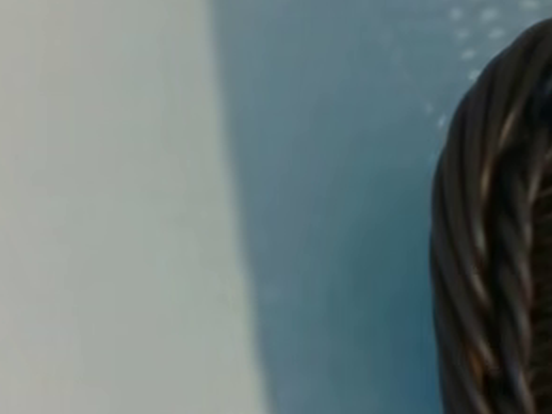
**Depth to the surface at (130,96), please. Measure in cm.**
20.6 centimeters

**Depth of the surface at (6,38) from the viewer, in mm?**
201 millimeters

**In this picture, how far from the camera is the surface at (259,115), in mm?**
210 millimeters

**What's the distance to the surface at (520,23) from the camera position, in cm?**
21.1 centimeters

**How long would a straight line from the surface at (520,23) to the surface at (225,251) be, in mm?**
82 millimeters

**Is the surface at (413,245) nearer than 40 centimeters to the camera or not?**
yep

